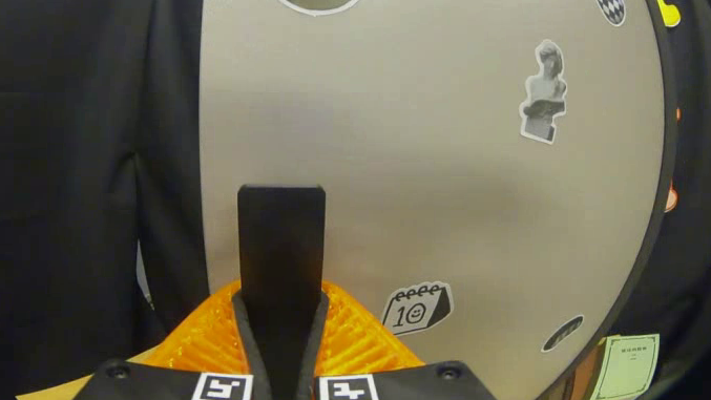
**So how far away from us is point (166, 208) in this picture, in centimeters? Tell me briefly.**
The photo places point (166, 208) at a depth of 44.1 cm.

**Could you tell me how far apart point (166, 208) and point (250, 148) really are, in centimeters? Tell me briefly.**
The distance of point (166, 208) from point (250, 148) is about 39.6 cm.

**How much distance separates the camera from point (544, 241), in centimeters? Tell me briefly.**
Judging by eye, point (544, 241) is 16.6 cm from the camera.

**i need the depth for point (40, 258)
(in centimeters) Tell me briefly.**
Point (40, 258) appears at a camera distance of 32.7 cm.

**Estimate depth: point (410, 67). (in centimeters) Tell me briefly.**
Point (410, 67) has a depth from the camera of 12.9 cm.

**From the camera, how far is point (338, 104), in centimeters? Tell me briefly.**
The depth of point (338, 104) is 12.7 cm.

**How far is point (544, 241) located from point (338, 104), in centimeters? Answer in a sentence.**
Measured point to point, point (544, 241) and point (338, 104) are 13.9 cm apart.

